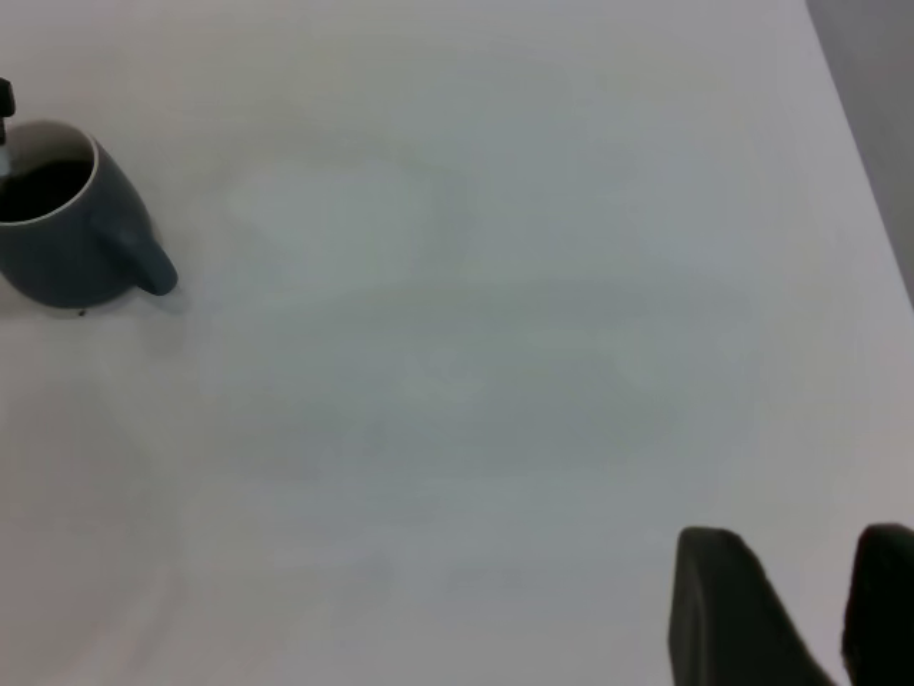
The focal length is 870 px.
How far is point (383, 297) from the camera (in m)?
0.553
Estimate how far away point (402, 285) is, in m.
0.557
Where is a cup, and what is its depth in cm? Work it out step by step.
Position in the image: (87, 246)
Edges: (88, 136), (88, 306)
Span in pixels = 306 − 136 = 170 px
Physical span ≈ 10.7 cm
Depth = focal length × physical span ÷ span in pixels = 870 × 10.7 ÷ 170 = 54.8 cm
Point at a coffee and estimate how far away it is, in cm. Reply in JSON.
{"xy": [30, 196], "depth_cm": 52.0}
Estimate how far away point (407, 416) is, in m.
0.513
